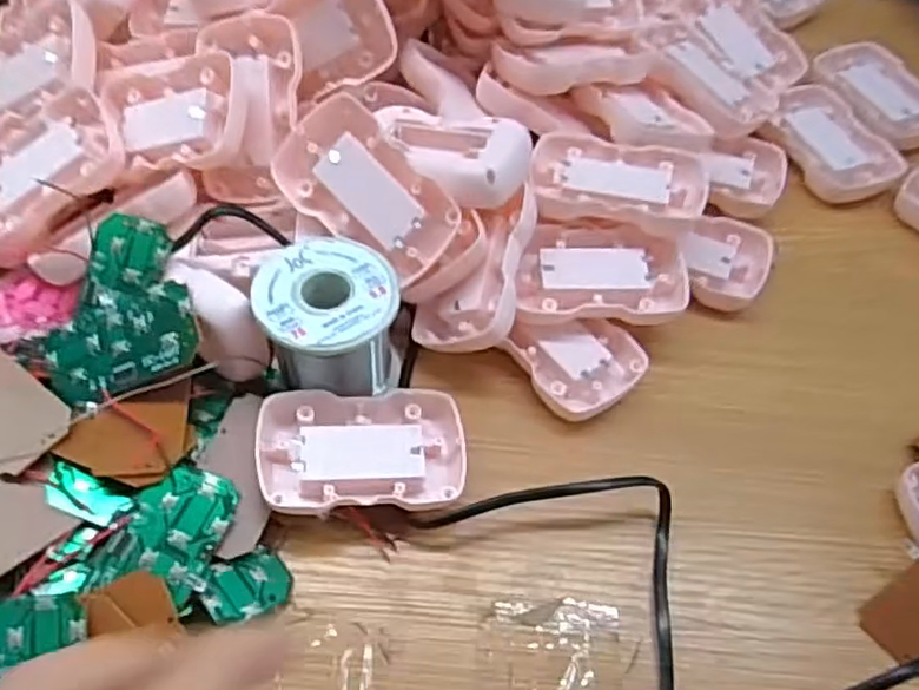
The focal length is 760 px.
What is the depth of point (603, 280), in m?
0.37
